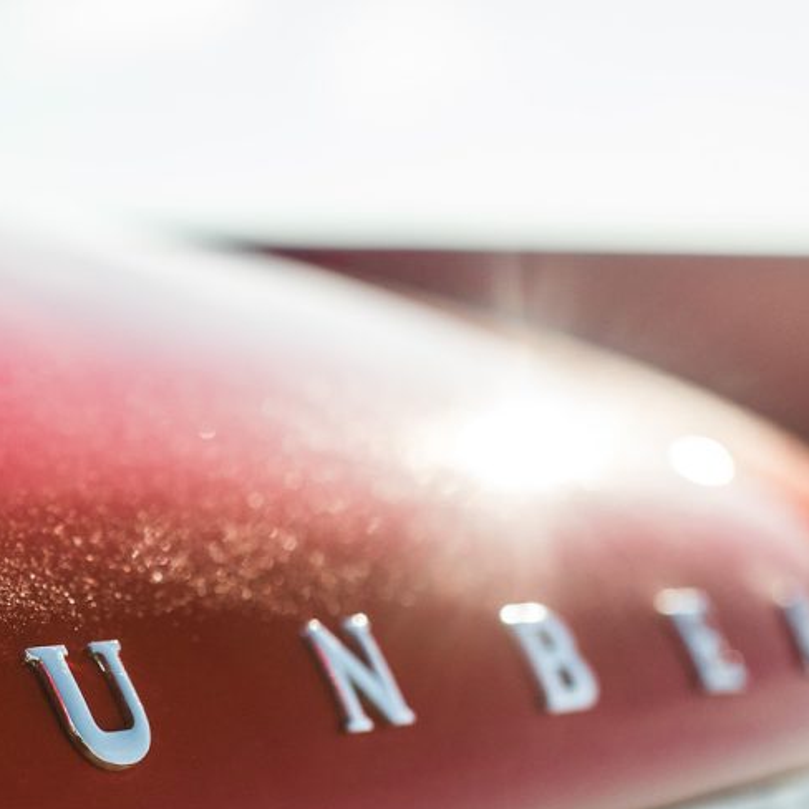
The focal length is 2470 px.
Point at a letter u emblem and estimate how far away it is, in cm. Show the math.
Pixel: (78, 708)
Edges: (50, 645), (138, 763)
Apparent size = √((138 − 50)² + (763 − 645)²) = 147 px
Actual size ≈ 2.9 cm
Distance = focal length × actual size ÷ apparent size = 2470 × 2.9 ÷ 147 = 48.7 cm
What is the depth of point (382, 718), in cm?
54.0
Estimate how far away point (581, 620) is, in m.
0.61
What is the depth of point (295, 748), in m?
0.52
